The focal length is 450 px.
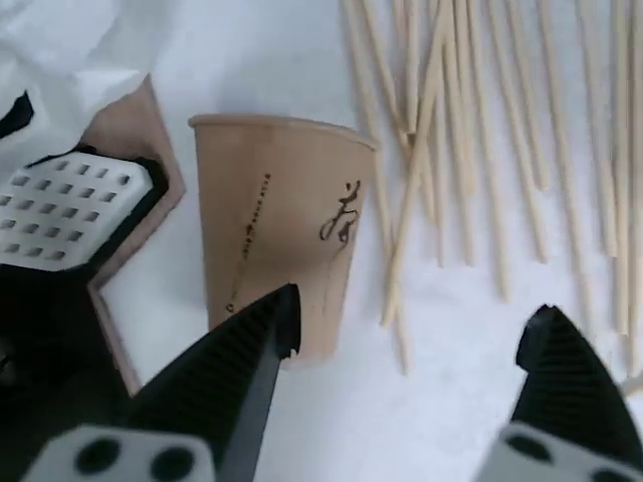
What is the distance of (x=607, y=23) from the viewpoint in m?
0.224

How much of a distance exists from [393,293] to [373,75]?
0.103 meters

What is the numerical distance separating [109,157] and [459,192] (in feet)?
0.531

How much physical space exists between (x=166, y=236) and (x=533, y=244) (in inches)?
6.82

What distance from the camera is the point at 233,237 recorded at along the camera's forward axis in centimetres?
15.4

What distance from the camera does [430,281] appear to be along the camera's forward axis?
0.216m

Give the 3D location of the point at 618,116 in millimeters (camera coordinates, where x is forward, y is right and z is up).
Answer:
(222, 141, 61)

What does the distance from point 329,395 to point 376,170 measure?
10.8 centimetres

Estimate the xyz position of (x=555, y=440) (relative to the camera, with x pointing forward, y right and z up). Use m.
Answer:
(0.076, 0.038, -0.033)

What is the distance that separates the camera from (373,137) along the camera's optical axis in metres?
0.214

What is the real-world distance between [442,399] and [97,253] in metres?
0.172

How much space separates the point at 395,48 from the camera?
21.5cm

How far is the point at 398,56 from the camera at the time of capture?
0.215 m

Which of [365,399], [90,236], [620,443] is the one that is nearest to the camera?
[620,443]

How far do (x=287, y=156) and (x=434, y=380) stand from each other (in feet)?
0.437

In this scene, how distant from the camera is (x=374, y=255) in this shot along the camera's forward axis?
0.701 ft

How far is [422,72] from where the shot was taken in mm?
215

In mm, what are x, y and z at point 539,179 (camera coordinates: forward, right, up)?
(219, 101, 30)

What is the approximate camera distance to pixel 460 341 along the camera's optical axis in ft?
0.711

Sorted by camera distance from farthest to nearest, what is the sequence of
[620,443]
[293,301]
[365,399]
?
1. [365,399]
2. [293,301]
3. [620,443]

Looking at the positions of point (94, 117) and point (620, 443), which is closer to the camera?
point (620, 443)

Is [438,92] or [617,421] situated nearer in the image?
[617,421]
